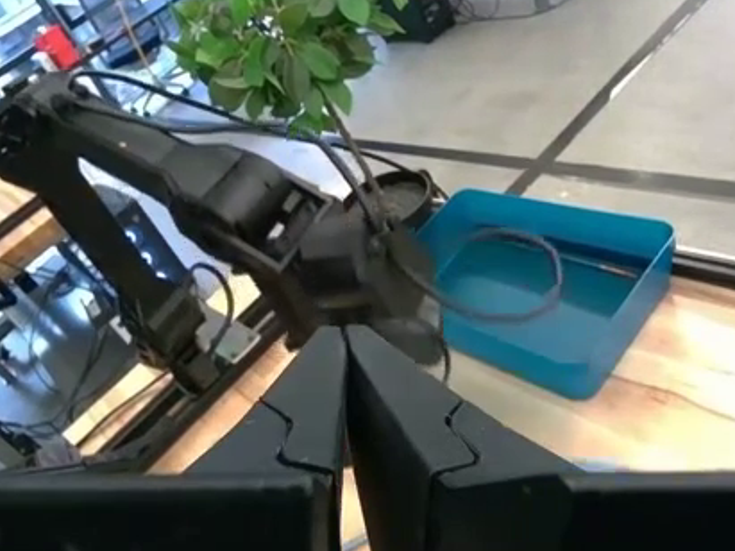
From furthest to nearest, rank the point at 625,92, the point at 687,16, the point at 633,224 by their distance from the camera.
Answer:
the point at 687,16, the point at 625,92, the point at 633,224

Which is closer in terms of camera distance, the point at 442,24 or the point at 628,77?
the point at 628,77

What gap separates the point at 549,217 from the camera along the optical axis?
66.7 centimetres

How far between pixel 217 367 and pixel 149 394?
110 mm

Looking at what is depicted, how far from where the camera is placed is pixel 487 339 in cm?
56.8

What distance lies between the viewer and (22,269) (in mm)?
1431

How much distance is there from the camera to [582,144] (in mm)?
2336

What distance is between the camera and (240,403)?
0.695 metres

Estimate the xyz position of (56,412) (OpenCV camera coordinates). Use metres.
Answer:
(-1.133, 0.501, 2.002)

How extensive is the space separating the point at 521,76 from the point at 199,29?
8.813ft

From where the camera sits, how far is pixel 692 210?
6.182ft

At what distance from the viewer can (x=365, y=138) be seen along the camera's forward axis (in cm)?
308.7

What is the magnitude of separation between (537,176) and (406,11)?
1844 mm

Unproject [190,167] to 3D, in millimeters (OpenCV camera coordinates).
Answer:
(-126, -77, 397)

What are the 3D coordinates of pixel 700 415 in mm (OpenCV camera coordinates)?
(265, 112, 501)

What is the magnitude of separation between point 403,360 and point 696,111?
250.4 cm

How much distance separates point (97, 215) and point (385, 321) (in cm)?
31.8

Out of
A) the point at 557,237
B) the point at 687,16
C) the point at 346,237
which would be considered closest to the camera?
the point at 346,237

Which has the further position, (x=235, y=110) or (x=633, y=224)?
(x=633, y=224)

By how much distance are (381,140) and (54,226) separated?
186.6cm

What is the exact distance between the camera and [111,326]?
2.213m

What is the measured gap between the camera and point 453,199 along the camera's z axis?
73.1 centimetres

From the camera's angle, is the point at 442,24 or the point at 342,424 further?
the point at 442,24
